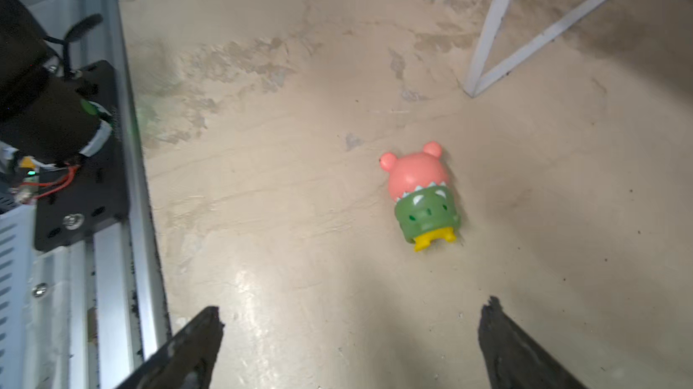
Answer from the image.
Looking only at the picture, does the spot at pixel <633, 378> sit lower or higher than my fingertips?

lower

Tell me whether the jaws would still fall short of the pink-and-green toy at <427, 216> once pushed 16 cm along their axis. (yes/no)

no

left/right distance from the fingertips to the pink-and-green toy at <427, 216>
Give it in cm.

right: 4.8 cm

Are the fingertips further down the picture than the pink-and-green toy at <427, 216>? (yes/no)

yes

